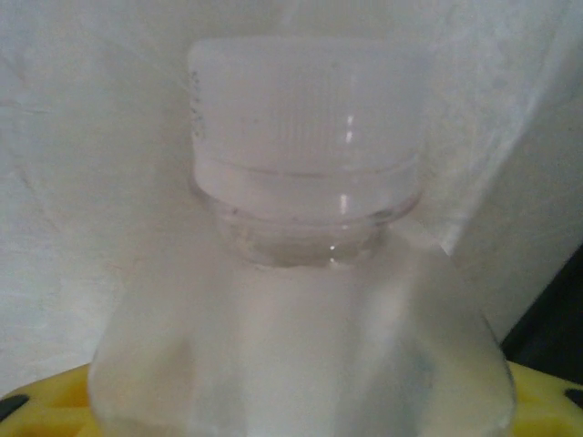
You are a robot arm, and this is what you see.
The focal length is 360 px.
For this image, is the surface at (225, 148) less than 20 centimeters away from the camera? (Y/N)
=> Y.
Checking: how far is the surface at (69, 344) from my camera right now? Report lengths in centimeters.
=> 12.1
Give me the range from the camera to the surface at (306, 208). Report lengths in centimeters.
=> 8.7
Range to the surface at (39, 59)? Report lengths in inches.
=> 3.1
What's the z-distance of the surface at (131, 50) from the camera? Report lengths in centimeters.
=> 7.7
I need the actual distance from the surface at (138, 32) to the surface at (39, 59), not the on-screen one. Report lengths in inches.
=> 0.9
